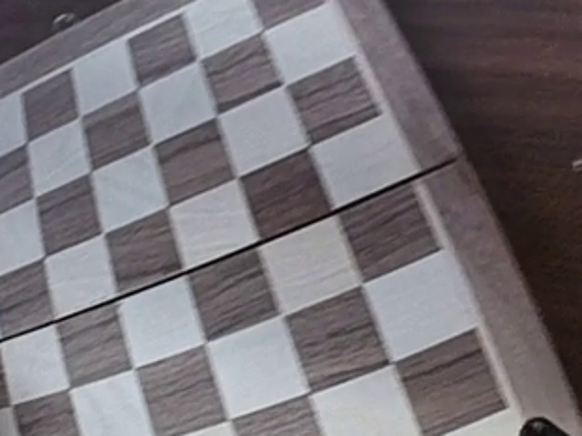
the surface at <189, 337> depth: 23 centimeters
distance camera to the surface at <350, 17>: 25 centimeters
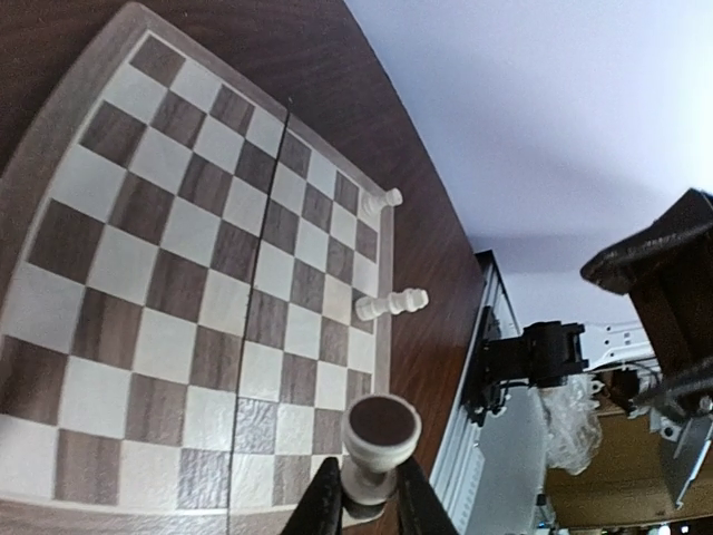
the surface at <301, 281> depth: 24 centimeters
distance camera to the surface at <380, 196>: 34 centimeters
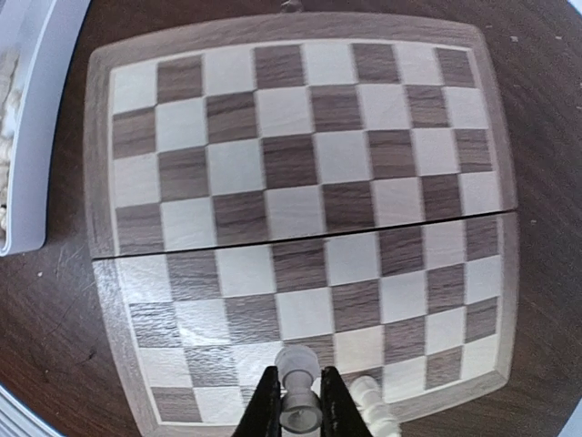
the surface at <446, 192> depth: 18 centimeters
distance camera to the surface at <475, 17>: 21 centimeters
